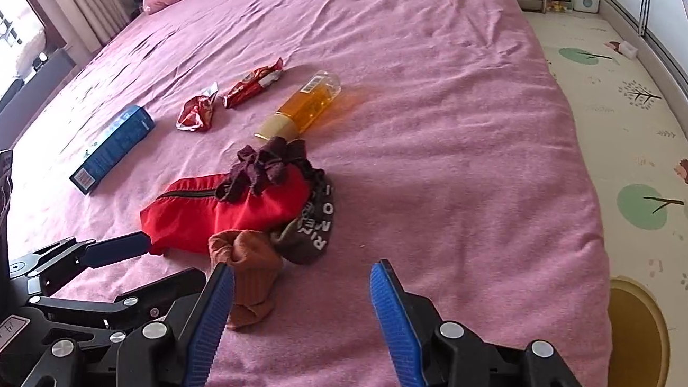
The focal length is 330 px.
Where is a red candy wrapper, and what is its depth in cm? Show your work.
Position in the image: (254, 82)
Edges: (223, 100), (283, 66)
Size in pixels = sqrt((283 - 223)^2 + (100 - 66)^2) = 69 px
True size ≈ 9.6 cm
Distance = focal length * true size / size in pixels = 330 * 9.6 / 69 = 45.9 cm
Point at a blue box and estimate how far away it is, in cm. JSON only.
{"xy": [134, 123], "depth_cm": 49.0}
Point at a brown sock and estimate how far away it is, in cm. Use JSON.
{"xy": [249, 252], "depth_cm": 21.5}
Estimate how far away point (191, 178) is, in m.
0.35
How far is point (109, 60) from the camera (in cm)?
120.4
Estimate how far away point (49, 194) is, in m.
0.55
